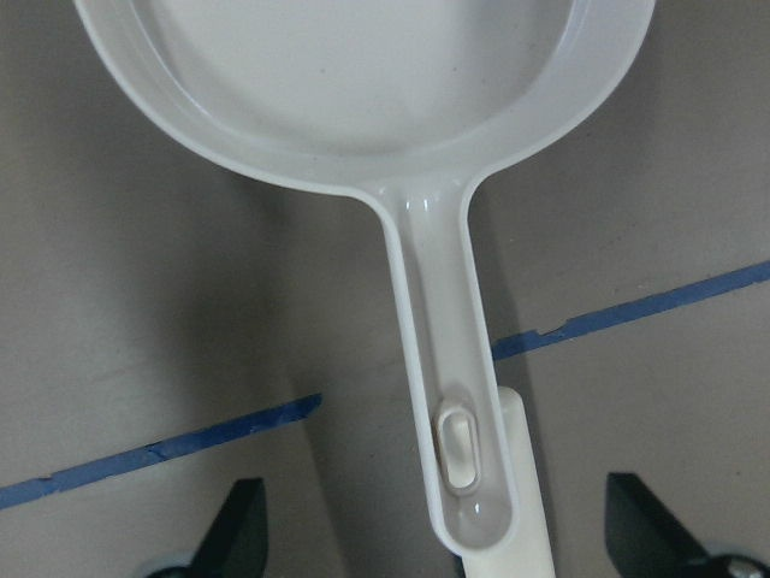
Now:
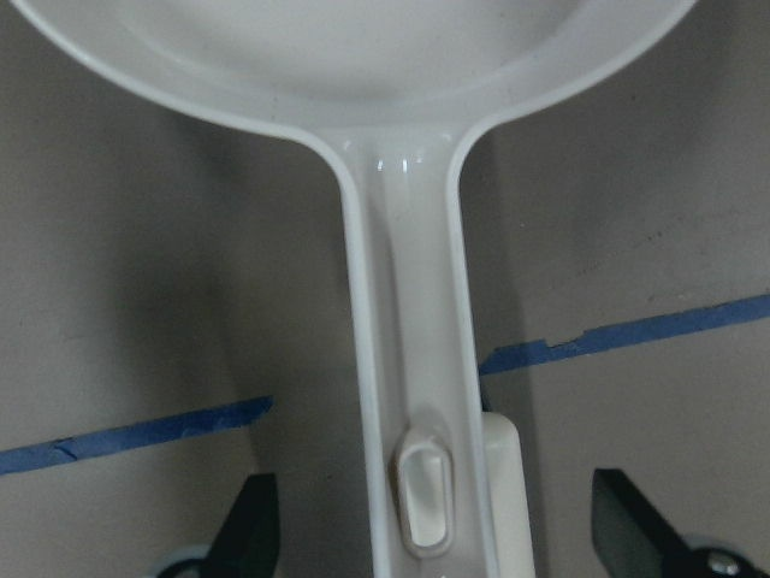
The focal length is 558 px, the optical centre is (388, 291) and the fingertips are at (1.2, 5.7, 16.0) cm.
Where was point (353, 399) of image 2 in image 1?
[386, 390]
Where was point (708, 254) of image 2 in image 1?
[658, 251]
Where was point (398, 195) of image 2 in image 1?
[422, 227]
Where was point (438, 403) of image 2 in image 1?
[463, 379]
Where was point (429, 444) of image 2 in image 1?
[460, 408]
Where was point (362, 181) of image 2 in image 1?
[397, 218]
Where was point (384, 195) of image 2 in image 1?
[411, 228]
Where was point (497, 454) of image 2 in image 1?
[508, 417]
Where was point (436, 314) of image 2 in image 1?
[461, 313]
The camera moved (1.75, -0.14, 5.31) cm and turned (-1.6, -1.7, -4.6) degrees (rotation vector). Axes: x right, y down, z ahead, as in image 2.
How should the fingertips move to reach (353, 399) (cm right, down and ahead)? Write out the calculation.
In image 1: (386, 390)
Lens distortion: small
Without the rotation = (386, 390) rotated by (1.6, 1.7, 4.6) degrees = (395, 374)
Parallax in x = 395 - 353 = 42 px
Pixels from centre = 395 - 388 = 7 px
Depth = (focal length * move right - pixels from centre * move ahead) / parallax = (558 * 1.75 - 7 * 5.31) / 42 = (976.5 - 37.17) / 42 = 939.33 / 42 = 22.4 cm
Right of the camera = (x - centre x) * depth / focal length = (353 - 388) * 22.4 / 558 = -1.4 cm
Down from the camera = (y - centre y) * depth / focal length = (399 - 291) * 22.4 / 558 = 4.3 cm
Offset = (right, down, depth) - fingertips = (-1.4, 4.3, 22.4) - (1.2, 5.7, 16.0) = (-2.6, -1.4, 6.4) cm
Between the fingers? no
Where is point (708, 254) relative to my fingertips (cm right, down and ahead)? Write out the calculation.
In image 1: (658, 251)
Lens distortion: small
Without the rotation = (658, 251) rotated by (1.6, 1.7, 4.6) degrees = (682, 257)
Parallax in x = 682 - 708 = -26 px
Pixels from centre = 682 - 388 = 294 px
Depth = (focal length * move right - pixels from centre * move ahead) / parallax = (558 * 1.75 - 294 * 5.31) / (-26) = (976.5 - 1561.14) / (-26) = -584.64 / (-26) = 22.5 cm
Right of the camera = (x - centre x) * depth / focal length = (708 - 388) * 22.5 / 558 = 12.9 cm
Down from the camera = (y - centre y) * depth / focal length = (254 - 291) * 22.5 / 558 = -1.5 cm
Offset = (right, down, depth) - fingertips = (12.9, -1.5, 22.5) - (1.2, 5.7, 16.0) = (11.7, -7.2, 6.5) cm
Between the fingers? no
